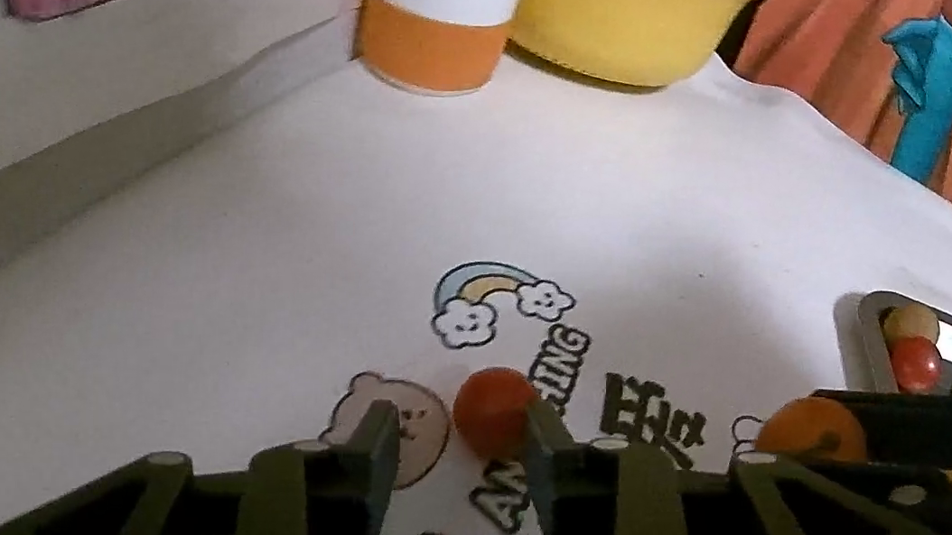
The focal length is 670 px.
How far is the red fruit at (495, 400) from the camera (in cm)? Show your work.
True size: about 2.5 cm
Opposite edges: (477, 457), (506, 368)
Size in the image = sqrt((506 - 477)^2 + (457 - 368)^2) = 94 px
Depth = focal length * true size / size in the image = 670 * 2.5 / 94 = 17.8 cm
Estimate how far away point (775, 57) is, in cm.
72.6
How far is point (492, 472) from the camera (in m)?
0.177
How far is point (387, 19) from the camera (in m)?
0.329
